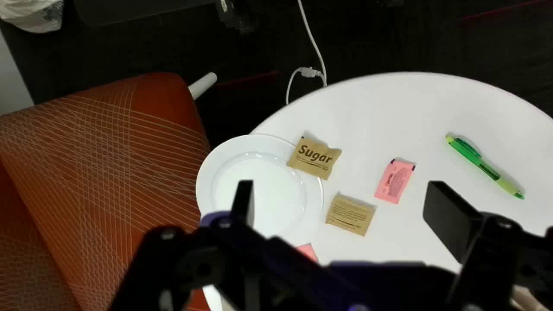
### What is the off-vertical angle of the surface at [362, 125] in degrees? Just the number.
90

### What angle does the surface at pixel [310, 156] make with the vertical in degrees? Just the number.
86

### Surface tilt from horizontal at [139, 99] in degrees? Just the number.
32

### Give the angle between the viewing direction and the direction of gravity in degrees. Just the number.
18

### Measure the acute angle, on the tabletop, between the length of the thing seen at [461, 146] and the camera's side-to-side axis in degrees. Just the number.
37

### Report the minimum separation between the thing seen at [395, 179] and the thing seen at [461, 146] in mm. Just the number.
50

